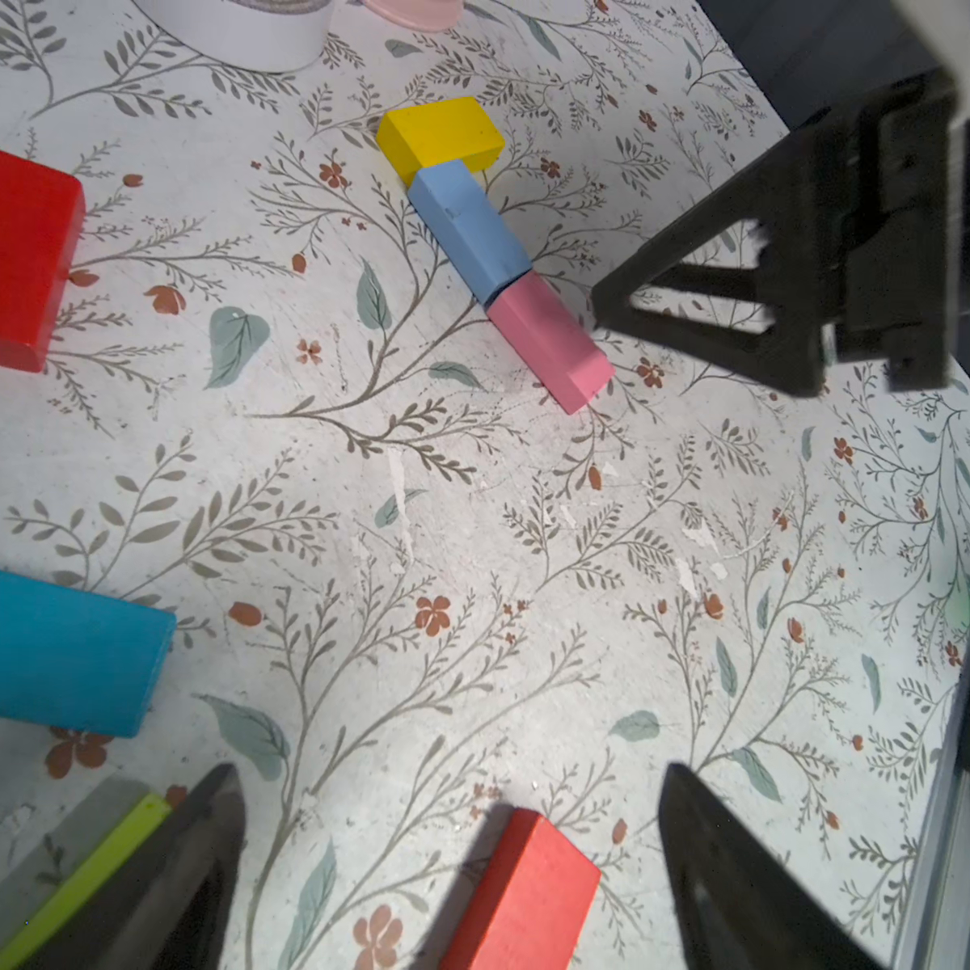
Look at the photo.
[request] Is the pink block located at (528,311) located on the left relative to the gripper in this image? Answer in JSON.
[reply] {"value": false}
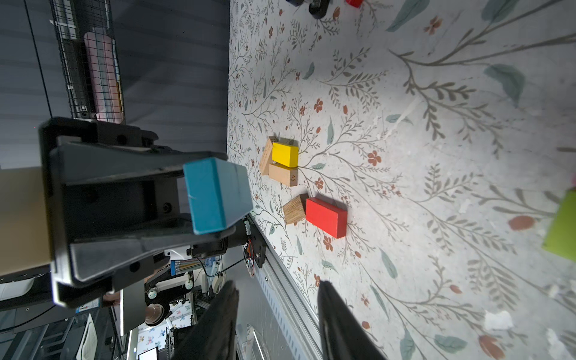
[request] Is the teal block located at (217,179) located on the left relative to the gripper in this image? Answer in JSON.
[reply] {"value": true}
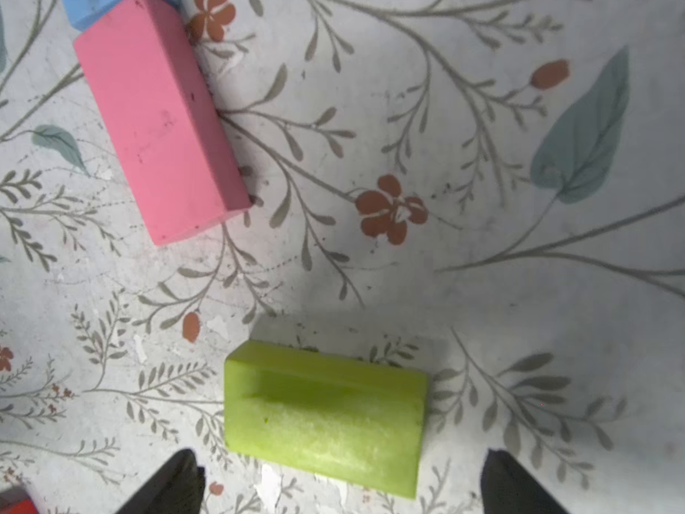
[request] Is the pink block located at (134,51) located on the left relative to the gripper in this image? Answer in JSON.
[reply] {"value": true}
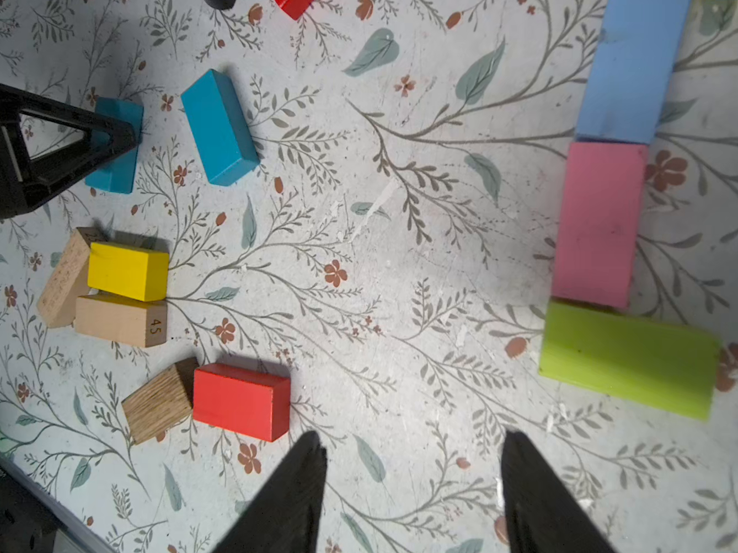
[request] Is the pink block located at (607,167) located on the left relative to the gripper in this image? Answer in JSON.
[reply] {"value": false}
